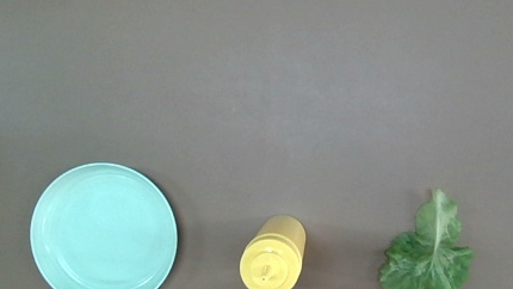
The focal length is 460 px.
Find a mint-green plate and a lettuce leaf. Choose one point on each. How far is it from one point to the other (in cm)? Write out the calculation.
Mint-green plate: at (103, 226), depth: about 63.1 cm
Lettuce leaf: at (424, 271), depth: about 61.4 cm
Offset in the image plane: about 44.0 cm
Depth offset = 63.1 - 61.4 = 1.7 cm
Straight-line distance = sqrt(offset in the image plane^2 + depth offset^2) = sqrt(44.0^2 + 1.7^2) = 44.0 cm
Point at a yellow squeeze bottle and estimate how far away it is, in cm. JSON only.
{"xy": [272, 257], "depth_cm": 46.1}
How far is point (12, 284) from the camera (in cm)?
64.5
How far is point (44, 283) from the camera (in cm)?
64.4
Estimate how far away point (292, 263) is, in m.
0.46
